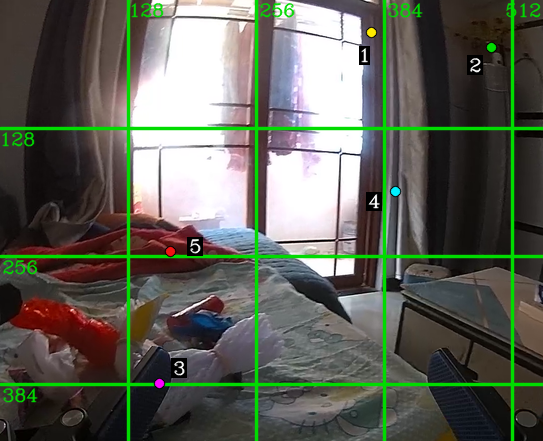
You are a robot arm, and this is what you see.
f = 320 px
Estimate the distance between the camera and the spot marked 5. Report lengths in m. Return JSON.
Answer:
{"value_m": 0.66}
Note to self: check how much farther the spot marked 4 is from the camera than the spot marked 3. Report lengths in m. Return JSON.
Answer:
{"value_m": 1.89}
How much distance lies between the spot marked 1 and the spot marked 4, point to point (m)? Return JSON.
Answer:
{"value_m": 1.23}
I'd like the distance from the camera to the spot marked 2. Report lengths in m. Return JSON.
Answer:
{"value_m": 1.84}
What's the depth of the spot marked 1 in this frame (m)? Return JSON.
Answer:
{"value_m": 1.98}
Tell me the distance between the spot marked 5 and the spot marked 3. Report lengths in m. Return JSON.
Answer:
{"value_m": 0.59}
